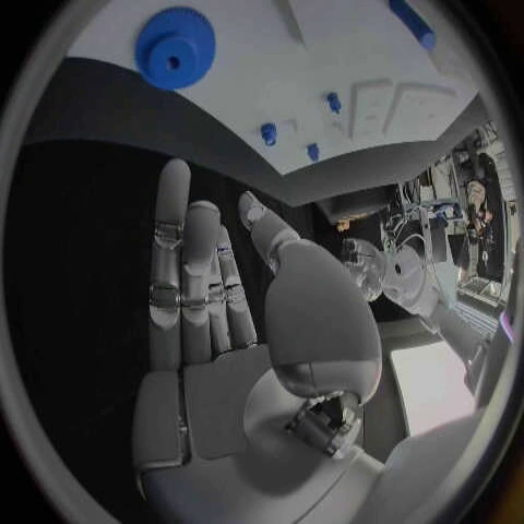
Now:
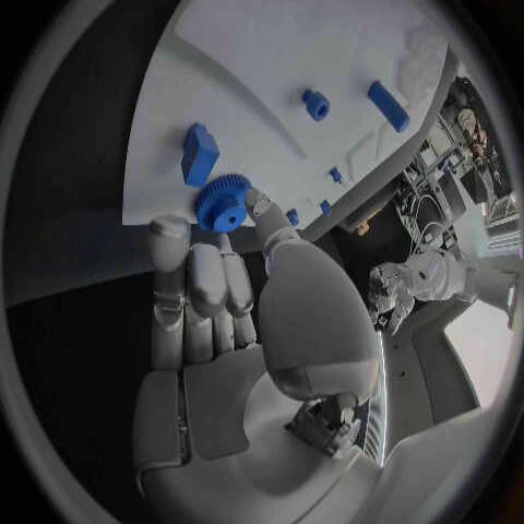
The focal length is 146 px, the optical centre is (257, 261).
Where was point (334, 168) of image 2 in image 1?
[334, 93]
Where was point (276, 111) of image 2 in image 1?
out of view
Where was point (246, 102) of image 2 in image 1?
out of view
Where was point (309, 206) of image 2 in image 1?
[293, 134]
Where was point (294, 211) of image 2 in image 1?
[272, 126]
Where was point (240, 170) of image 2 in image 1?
[211, 11]
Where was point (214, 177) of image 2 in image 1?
[177, 8]
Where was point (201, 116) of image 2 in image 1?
out of view
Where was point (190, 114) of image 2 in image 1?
out of view
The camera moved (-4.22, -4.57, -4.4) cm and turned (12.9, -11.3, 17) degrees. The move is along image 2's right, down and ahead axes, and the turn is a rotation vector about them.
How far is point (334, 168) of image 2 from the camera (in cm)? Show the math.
In image 1: (334, 93)
Lens distortion: too large to triangulate
Depth by eye ≈ 18.1 cm
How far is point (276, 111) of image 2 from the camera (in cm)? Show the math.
In image 1: out of view, so can't triangulate
Depth by eye ≈ 7.2 cm
